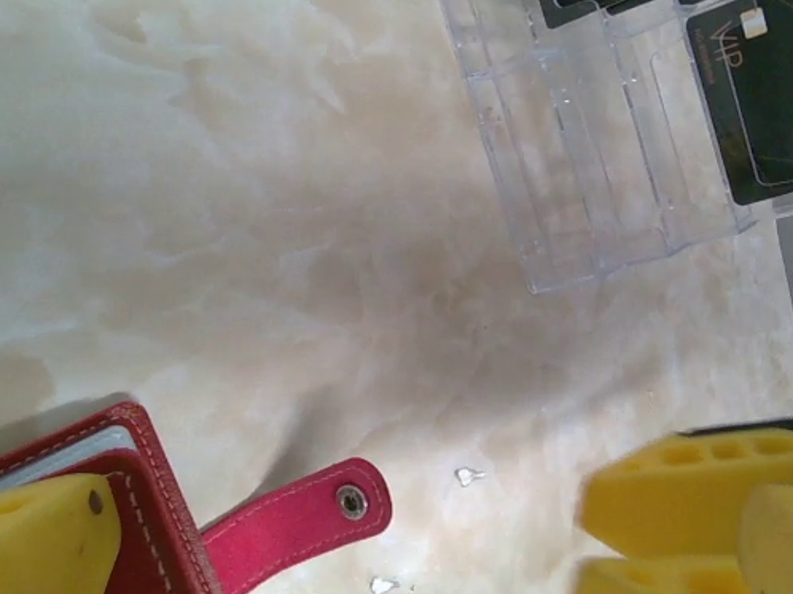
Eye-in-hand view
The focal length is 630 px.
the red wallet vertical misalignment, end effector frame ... 4.6 centimeters down
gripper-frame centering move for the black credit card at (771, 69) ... 14.7 centimeters right, 3.7 centimeters up
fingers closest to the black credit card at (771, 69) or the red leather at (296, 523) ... the red leather
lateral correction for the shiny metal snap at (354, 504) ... left
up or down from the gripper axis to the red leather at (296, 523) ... down
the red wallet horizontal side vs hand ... left
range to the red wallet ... 13.6 centimeters
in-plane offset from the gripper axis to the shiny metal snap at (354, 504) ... 1.9 centimeters left, 5.3 centimeters down
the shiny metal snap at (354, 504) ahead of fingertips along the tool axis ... 5.4 centimeters
